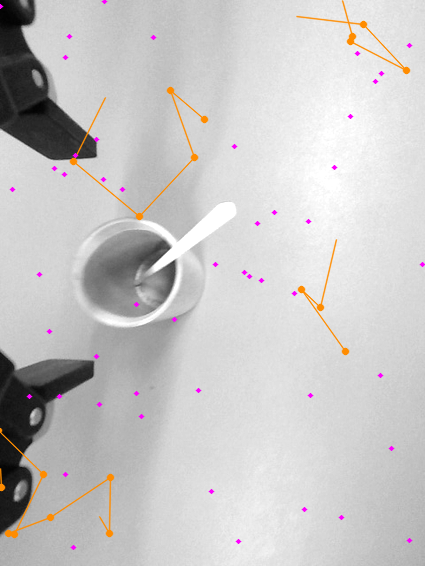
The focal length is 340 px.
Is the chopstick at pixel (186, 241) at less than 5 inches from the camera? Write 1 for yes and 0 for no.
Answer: 0
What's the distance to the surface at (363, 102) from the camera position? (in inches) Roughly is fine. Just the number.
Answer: 14
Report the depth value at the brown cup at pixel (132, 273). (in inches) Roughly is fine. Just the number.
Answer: 14
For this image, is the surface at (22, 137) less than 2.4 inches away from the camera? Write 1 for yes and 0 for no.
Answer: 0
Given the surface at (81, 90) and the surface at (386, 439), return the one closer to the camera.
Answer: surface at (386, 439)
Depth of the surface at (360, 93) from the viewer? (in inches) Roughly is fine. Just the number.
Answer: 14
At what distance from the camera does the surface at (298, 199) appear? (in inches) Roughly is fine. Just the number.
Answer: 14
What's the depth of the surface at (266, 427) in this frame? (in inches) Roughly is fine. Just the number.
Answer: 14
